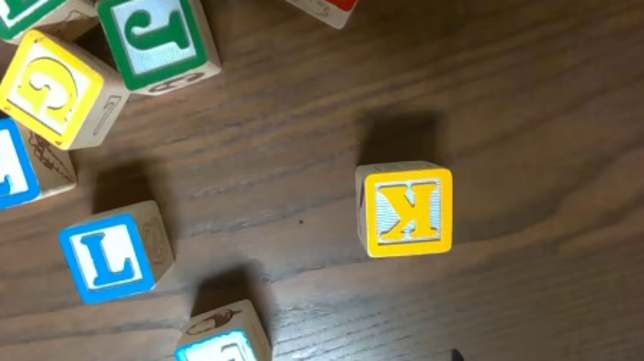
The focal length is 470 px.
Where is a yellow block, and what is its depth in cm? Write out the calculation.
Location: (49, 88)
Edge pixels: (9, 66), (89, 111)
Span in pixels = √((89 − 9)² + (111 − 66)²) = 92 px
Actual span ≈ 3.0 cm
Depth = focal length × actual span / span in pixels = 470 × 3.0 / 92 = 15.3 cm
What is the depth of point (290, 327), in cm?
21.1
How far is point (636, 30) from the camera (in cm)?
17.4
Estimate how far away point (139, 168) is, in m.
0.20
